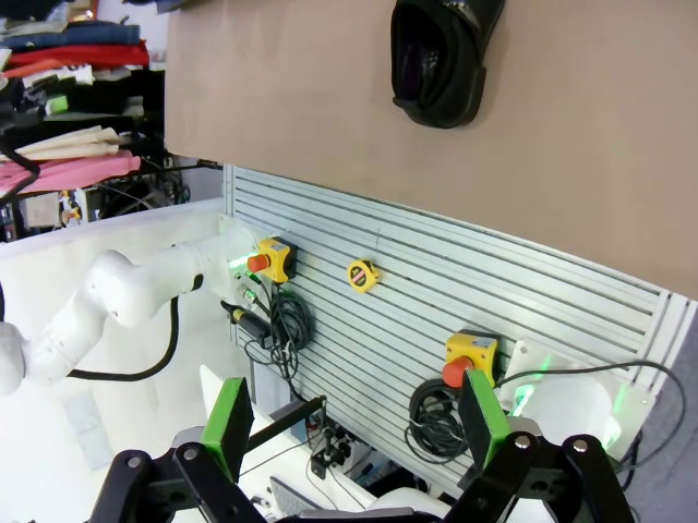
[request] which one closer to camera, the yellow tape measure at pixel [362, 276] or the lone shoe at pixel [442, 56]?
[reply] The lone shoe.
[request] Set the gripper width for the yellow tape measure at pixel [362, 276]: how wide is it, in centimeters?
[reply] 6.1 centimeters.
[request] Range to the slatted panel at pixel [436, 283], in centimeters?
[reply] 65.5 centimeters.
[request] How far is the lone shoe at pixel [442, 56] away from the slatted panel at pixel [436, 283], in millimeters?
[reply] 397 millimeters.
